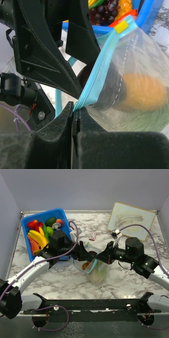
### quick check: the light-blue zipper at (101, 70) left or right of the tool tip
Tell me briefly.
Confirmed: right.

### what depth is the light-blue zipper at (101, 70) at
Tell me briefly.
The depth is 13.5 centimetres.

